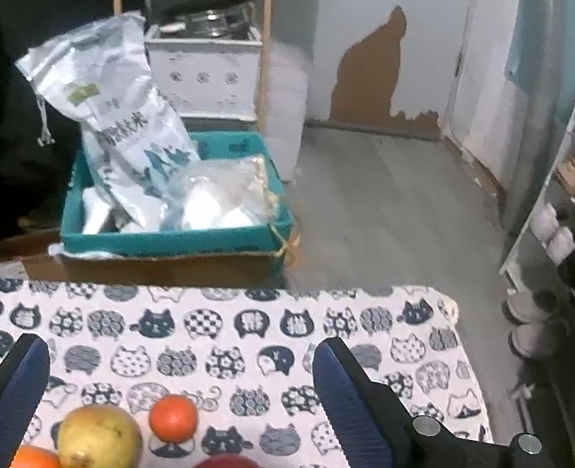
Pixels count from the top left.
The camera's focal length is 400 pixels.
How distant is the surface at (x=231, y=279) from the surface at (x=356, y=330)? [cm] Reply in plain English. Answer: approx 26.1 cm
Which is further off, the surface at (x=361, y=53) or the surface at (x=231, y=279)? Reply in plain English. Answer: The surface at (x=361, y=53) is further away.
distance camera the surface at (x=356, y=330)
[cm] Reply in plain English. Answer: It's roughly 44.8 cm from the lens.
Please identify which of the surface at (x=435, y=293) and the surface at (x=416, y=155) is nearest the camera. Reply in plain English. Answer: It looks like the surface at (x=435, y=293) is nearer.
